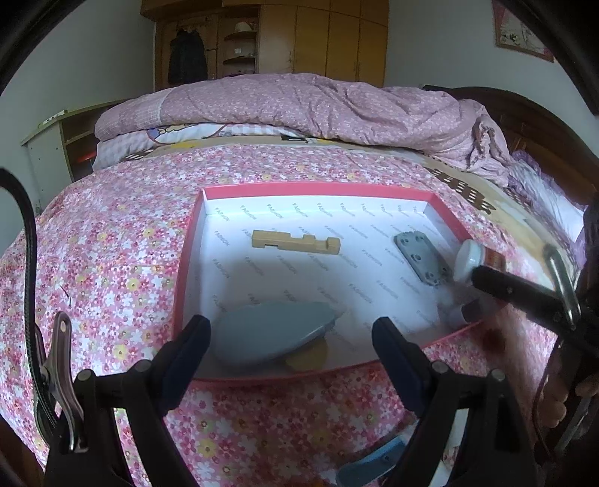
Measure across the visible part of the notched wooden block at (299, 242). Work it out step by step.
Actual size ≈ 7.7 cm
Endpoints: (251, 238), (341, 246)
Size in pixels = √((341 - 251)² + (246 - 238)²) = 90 px
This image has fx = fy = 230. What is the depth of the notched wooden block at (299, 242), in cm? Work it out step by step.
Depth = focal length · actual size / size in pixels = 230 · 7.7 / 90 = 19.7 cm
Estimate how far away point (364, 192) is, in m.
0.246
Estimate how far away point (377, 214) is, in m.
0.255
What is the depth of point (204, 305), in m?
0.158
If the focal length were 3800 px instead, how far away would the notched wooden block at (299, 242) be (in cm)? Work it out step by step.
Depth = focal length · actual size / size in pixels = 3800 · 7.7 / 90 = 325.1 cm
